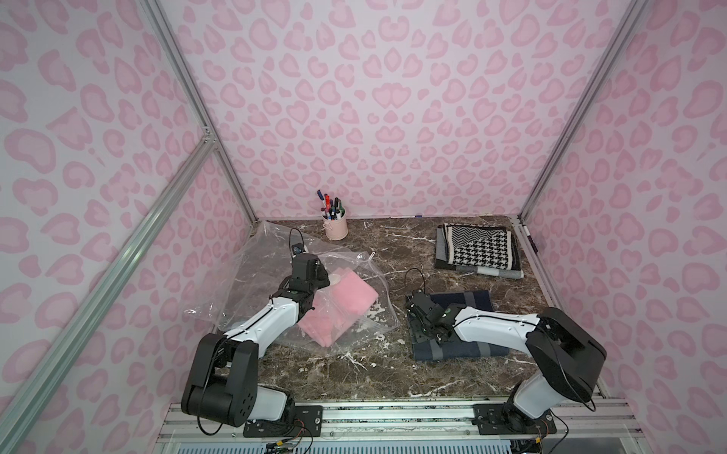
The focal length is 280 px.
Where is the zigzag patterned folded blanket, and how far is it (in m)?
(453, 233), 1.089 m
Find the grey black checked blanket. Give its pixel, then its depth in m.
(516, 272), 1.022 m
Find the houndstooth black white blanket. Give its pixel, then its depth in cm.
(468, 244), 106.3 cm
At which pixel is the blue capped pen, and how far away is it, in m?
(319, 193), 1.086 m
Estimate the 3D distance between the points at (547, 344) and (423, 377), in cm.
45.4
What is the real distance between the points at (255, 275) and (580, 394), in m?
0.98
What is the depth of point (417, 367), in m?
0.84
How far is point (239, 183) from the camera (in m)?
1.11
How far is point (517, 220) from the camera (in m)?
1.25
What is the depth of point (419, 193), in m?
1.18
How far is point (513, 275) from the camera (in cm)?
101.0
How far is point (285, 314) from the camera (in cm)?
59.1
